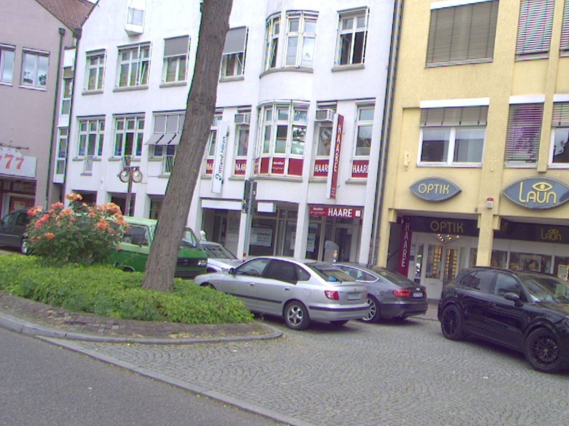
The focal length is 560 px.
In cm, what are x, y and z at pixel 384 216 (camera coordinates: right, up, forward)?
(359, -8, 2002)

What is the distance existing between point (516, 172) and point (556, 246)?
3261mm

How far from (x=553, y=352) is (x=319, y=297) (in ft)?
15.4

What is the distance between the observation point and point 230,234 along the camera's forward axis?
94.8 feet

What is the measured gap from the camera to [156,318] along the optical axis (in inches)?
358

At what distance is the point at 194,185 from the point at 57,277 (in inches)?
109

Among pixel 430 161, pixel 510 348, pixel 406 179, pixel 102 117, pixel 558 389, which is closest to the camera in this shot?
pixel 558 389

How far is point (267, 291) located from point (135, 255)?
394 centimetres

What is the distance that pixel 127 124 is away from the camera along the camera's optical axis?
31237 millimetres

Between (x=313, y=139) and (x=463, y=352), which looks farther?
(x=313, y=139)

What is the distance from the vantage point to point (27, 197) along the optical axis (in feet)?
132

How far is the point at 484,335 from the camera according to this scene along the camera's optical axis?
10.9 meters

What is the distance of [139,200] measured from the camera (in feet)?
97.0

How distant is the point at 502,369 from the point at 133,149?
973 inches

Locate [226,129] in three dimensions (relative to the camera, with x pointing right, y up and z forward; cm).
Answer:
(-235, 344, 2586)

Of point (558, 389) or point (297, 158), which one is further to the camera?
point (297, 158)

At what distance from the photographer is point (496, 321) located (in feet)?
34.4

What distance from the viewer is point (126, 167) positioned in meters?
32.2

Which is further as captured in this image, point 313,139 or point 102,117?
point 102,117

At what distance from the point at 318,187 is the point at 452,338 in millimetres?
11296

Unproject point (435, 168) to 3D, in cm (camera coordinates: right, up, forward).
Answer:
(516, 151, 1902)

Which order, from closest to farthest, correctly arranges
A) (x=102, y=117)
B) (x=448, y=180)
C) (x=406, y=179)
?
1. (x=448, y=180)
2. (x=406, y=179)
3. (x=102, y=117)

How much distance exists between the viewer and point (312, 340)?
34.6 feet
